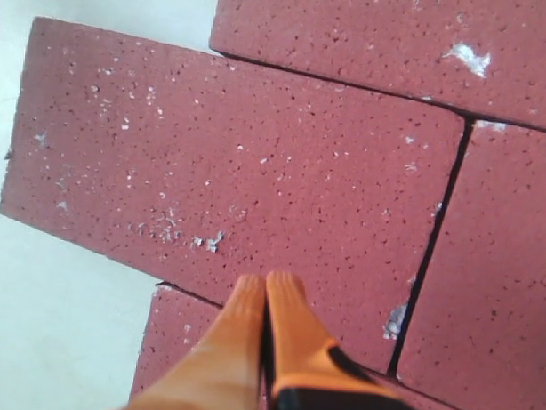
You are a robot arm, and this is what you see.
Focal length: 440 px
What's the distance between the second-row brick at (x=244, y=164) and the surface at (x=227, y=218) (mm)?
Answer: 29
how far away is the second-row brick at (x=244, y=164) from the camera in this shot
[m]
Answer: 0.213
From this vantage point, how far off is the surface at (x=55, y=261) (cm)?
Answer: 32.0
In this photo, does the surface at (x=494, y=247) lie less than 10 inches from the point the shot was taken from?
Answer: Yes
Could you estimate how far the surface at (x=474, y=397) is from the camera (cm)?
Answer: 18.7
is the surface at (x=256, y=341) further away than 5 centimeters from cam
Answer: Yes
